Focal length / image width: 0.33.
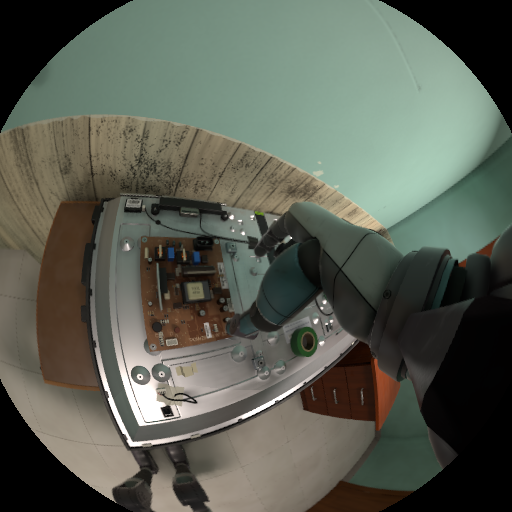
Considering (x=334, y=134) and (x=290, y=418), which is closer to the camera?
(x=334, y=134)

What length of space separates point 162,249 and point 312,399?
4.191 ft

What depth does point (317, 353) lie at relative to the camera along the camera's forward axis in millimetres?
317

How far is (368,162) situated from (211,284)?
20.27 inches

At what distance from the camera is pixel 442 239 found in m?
0.59

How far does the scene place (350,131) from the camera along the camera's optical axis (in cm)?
27.2

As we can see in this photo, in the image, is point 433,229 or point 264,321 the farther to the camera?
point 433,229

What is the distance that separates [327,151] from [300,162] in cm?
7.4

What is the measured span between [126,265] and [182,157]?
22.6cm

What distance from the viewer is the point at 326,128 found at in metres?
0.27

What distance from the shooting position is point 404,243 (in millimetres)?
825

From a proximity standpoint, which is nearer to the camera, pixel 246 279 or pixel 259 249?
pixel 259 249

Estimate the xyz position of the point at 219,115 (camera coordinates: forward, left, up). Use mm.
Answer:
(216, 62, 237)

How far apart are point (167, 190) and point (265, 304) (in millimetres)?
365

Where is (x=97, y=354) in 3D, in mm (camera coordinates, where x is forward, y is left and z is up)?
(136, 221, -137)

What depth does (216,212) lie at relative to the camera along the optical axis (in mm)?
317

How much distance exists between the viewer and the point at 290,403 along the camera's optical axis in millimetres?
881

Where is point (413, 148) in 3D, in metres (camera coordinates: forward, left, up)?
(0.295, -0.496, 0.338)

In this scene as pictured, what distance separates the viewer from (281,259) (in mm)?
105

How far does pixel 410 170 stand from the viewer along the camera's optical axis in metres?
0.39

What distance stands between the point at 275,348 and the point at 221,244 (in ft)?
0.70

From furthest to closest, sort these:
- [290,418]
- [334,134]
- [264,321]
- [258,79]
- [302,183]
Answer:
[290,418]
[302,183]
[334,134]
[258,79]
[264,321]

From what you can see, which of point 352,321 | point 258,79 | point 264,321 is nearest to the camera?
point 352,321
